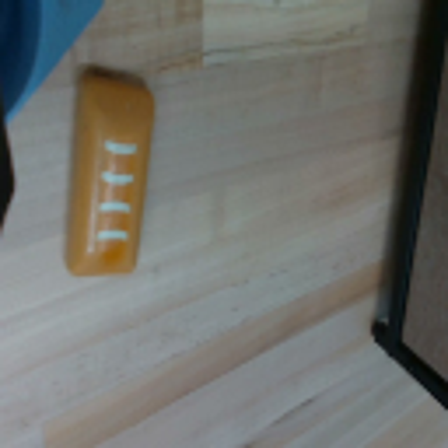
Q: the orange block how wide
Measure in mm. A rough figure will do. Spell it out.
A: Fifty-two millimetres
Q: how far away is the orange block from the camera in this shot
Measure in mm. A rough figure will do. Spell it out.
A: Three hundred thirteen millimetres
